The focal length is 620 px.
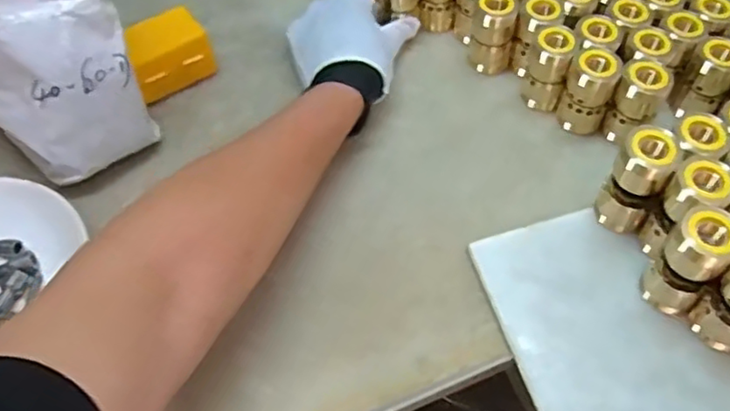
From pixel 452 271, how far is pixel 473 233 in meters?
0.039

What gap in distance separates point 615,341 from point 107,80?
1.423ft

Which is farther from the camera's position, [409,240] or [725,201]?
[409,240]

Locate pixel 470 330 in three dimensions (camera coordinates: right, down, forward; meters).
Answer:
(0.079, 0.093, 0.463)

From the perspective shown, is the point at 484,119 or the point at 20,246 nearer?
the point at 20,246

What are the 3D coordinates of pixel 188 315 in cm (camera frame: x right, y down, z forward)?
(-9.2, 5.7, 33.9)

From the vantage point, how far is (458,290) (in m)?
0.480

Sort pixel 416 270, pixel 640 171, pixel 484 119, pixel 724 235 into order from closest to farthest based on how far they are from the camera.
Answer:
pixel 724 235 → pixel 640 171 → pixel 416 270 → pixel 484 119

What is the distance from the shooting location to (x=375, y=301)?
1.572ft

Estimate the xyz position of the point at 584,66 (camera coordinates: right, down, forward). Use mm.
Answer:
(184, -117, 504)

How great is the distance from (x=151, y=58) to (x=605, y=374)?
45.8cm

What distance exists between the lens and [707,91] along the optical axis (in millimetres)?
522

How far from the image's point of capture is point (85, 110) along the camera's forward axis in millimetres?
502

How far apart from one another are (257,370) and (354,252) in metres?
0.113

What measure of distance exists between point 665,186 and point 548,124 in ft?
0.503

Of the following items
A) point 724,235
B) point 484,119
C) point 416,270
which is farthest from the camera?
point 484,119

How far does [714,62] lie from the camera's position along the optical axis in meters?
0.513

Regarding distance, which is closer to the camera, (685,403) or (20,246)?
(685,403)

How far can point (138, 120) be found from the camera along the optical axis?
538mm

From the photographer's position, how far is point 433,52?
2.015 feet

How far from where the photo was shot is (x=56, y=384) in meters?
0.258

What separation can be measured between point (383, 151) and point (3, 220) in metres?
0.308

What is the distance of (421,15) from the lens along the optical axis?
0.626 meters
